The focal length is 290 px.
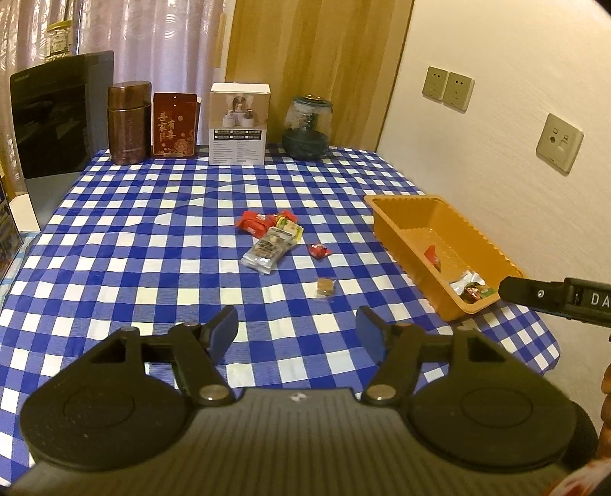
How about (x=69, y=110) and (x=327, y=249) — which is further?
(x=69, y=110)

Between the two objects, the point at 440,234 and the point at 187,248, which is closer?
the point at 187,248

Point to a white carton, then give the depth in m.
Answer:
(239,124), 0.597 m

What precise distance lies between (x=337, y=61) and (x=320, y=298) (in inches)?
26.17

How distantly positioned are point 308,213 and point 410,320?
27.3cm

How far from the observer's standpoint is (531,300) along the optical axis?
0.479 feet

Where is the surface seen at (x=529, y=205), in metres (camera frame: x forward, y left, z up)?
(0.412, -0.449, 0.069)

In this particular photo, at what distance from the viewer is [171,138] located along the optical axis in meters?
0.60

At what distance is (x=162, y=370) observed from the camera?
0.782 feet

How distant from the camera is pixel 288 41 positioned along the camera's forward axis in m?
0.61

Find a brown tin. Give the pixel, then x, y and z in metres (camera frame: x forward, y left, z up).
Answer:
(129, 122), at (0.532, 0.386, 0.272)

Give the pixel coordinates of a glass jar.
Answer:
(307, 128)

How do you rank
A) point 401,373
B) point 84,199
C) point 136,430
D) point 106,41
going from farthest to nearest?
point 106,41
point 84,199
point 401,373
point 136,430

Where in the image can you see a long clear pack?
(269, 246)

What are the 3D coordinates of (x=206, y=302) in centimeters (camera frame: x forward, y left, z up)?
(33.4, 11.2, -7.6)

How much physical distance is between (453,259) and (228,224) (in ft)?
1.37

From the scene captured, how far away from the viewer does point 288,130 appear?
702 millimetres

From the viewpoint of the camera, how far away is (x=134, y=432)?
1.62 inches

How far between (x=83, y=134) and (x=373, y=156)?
36.59 inches

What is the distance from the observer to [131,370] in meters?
0.06

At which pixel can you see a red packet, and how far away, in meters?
[254,221], 0.446 meters

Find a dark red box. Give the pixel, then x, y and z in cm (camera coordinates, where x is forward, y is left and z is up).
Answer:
[175, 126], at (58.9, 28.7, 26.9)

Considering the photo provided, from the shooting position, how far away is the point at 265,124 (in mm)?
610
